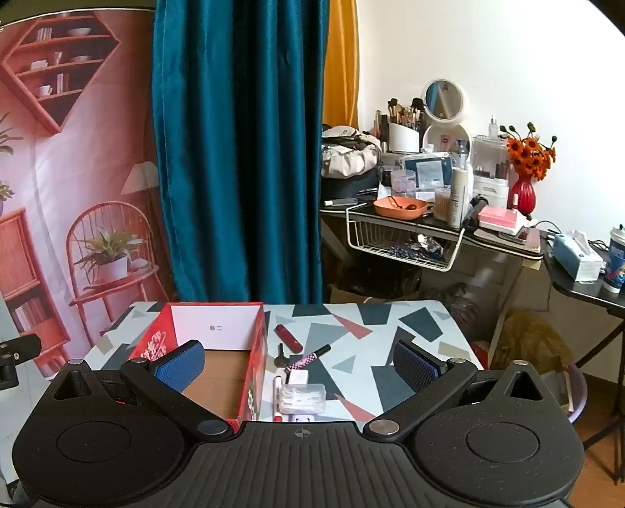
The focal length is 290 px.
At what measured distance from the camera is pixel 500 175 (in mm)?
902

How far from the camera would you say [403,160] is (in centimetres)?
97.6

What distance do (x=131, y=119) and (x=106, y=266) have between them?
676mm

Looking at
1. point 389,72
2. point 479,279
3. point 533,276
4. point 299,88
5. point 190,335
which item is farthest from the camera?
point 389,72

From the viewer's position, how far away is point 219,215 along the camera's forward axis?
2.597 ft

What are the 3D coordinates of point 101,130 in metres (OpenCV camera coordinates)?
(-0.849, -0.605, 0.921)

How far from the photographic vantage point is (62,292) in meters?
0.94

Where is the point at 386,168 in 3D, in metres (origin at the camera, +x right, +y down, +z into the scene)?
(0.343, -0.409, 1.064)

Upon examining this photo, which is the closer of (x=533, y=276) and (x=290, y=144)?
(x=290, y=144)

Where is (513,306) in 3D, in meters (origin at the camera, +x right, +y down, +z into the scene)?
(0.989, 0.159, 1.074)

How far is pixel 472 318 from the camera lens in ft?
4.09

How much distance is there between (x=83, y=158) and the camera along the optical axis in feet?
2.94

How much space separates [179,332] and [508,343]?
4.118ft

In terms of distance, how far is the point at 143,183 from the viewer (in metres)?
1.17

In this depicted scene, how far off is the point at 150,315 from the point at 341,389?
681 millimetres

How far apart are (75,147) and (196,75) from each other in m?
0.66

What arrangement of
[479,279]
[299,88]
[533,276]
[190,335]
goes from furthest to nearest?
[479,279] → [533,276] → [299,88] → [190,335]

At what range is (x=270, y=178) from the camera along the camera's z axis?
804 mm

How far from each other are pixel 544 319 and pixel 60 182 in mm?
2179

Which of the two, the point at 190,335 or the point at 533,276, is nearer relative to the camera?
the point at 190,335

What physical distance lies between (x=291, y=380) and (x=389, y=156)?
0.94m

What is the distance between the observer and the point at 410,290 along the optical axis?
1.25 meters

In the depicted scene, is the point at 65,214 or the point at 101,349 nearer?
the point at 101,349
